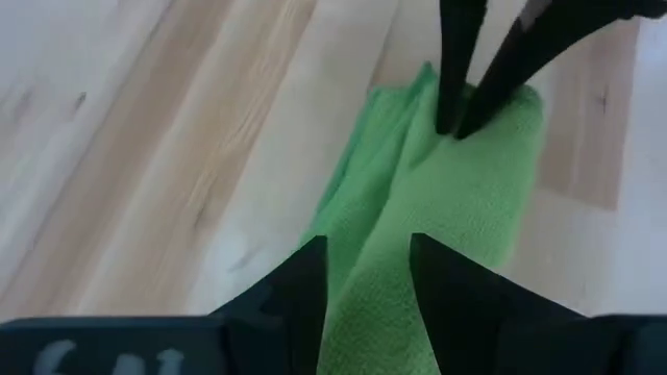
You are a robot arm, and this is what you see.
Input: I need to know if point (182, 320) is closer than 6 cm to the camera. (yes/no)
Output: Yes
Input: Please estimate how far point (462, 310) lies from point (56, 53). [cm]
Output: It comes to 23.9 cm.
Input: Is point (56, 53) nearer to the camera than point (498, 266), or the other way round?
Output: That's point (498, 266).
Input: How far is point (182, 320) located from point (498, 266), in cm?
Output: It's about 14.1 cm.
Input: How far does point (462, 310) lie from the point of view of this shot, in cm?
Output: Roughly 7.1 cm.
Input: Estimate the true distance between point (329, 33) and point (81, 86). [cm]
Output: Around 13.9 cm, point to point.
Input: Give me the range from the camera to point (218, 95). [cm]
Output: Maybe 18.1 cm.
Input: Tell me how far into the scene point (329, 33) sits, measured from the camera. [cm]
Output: I'd say 19.4 cm.
